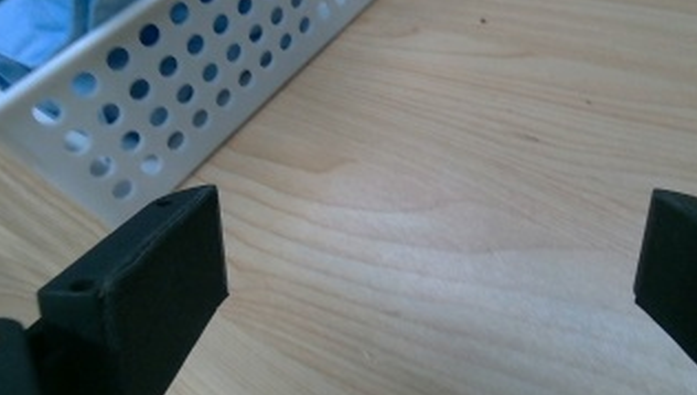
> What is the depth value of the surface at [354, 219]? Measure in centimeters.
The camera is separated from the surface at [354, 219] by 20.0cm.
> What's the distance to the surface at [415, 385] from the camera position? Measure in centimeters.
The surface at [415, 385] is at a depth of 15.7cm.
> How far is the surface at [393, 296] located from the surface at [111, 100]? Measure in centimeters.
The estimated distance from the surface at [111, 100] to the surface at [393, 296] is 12.6cm.
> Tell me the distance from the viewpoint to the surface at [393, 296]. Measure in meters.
Seen from the camera, the surface at [393, 296] lies at a depth of 0.177m.
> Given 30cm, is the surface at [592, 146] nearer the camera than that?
Yes.
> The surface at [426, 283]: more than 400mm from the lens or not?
No.
